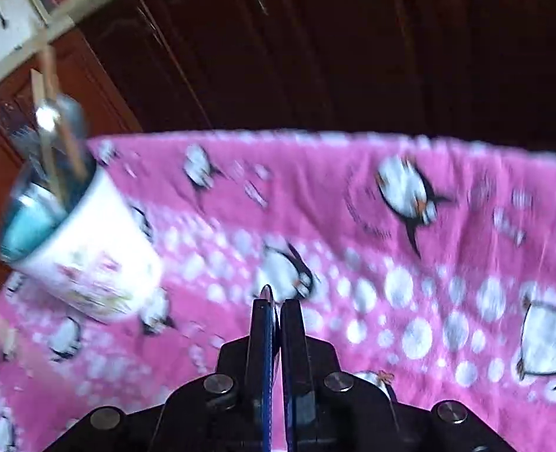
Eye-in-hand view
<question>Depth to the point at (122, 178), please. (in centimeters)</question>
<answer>40.7 cm</answer>
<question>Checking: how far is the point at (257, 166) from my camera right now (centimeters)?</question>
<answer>29.4 cm</answer>
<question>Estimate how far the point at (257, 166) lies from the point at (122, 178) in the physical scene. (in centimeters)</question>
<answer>20.5 cm</answer>
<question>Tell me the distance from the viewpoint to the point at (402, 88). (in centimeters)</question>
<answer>82.5 cm</answer>
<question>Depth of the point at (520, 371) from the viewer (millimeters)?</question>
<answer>159 mm</answer>
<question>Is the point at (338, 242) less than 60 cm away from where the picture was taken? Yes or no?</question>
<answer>Yes</answer>
